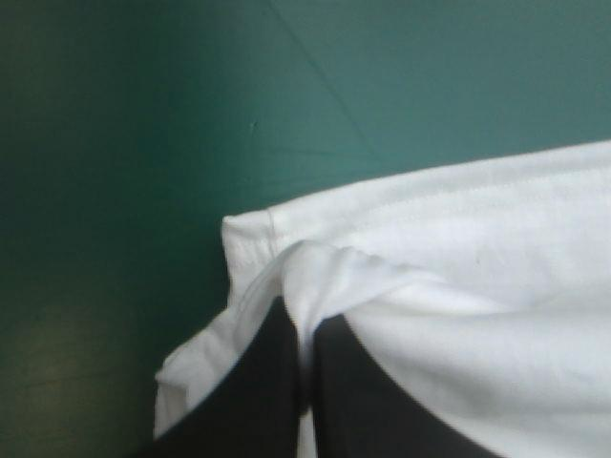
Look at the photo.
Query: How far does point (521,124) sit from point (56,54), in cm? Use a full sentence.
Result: The estimated distance from point (521,124) to point (56,54) is 19.8 centimetres.
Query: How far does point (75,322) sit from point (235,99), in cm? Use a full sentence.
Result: The estimated distance from point (75,322) to point (235,99) is 10.8 centimetres.
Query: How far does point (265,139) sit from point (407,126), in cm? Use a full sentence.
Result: The estimated distance from point (265,139) to point (407,126) is 6.0 centimetres.
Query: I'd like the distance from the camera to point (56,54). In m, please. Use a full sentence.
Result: The camera is separated from point (56,54) by 0.197 metres.
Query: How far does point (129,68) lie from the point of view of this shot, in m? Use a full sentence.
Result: The distance between the lens and point (129,68) is 0.198 metres.
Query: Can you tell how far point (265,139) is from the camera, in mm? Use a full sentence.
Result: Seen from the camera, point (265,139) lies at a depth of 197 millimetres.
